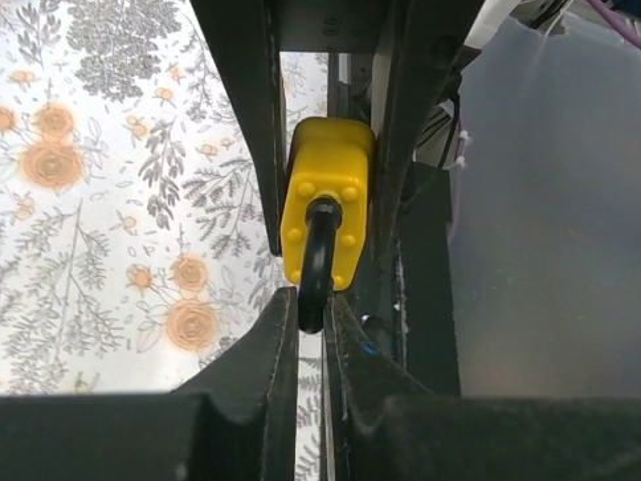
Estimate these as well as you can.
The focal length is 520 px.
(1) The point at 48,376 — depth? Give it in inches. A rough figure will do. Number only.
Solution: 14
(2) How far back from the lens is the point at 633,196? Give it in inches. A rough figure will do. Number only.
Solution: 26
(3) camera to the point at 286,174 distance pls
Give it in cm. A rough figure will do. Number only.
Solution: 17
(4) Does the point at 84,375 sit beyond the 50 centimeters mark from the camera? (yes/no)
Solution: no
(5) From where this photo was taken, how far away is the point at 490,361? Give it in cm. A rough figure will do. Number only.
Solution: 49
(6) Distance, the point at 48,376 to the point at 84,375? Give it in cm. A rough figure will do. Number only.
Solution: 2
